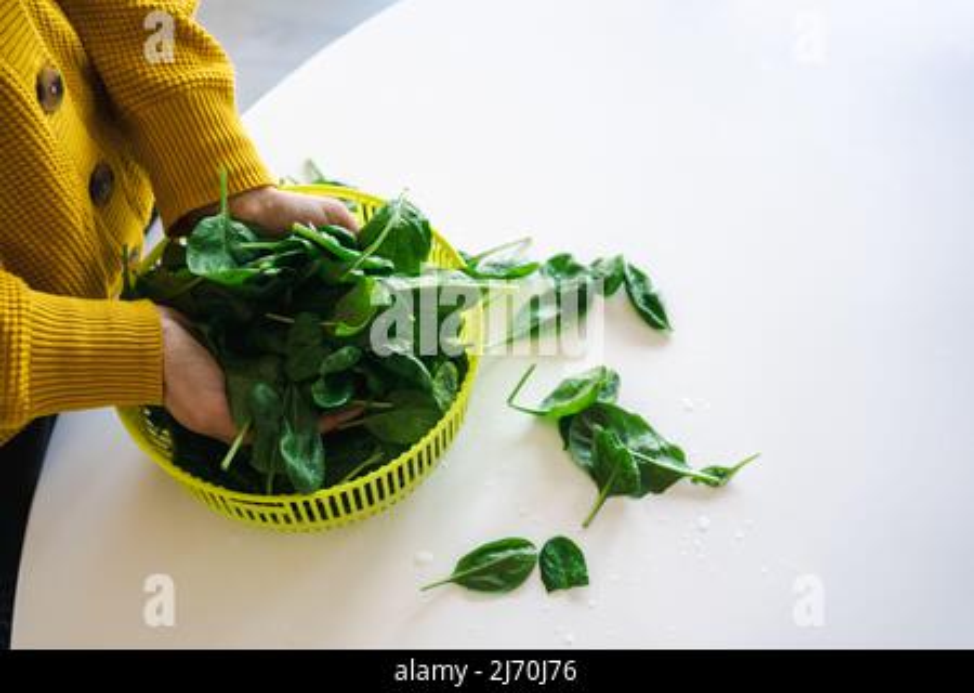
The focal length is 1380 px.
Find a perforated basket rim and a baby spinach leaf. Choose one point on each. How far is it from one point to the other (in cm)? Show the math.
Perforated basket rim: at (340, 488), depth ≈ 85.9 cm
Baby spinach leaf: at (494, 566), depth ≈ 90.2 cm
Offset across the image ≈ 11.1 cm
Depth offset = 90.2 - 85.9 = 4.3 cm
Total distance = sqrt(offset across the image^2 + depth offset^2) = sqrt(11.1^2 + 4.3^2) = 11.9 cm
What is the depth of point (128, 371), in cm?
88.1
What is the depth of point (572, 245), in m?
1.073
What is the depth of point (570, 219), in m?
1.090
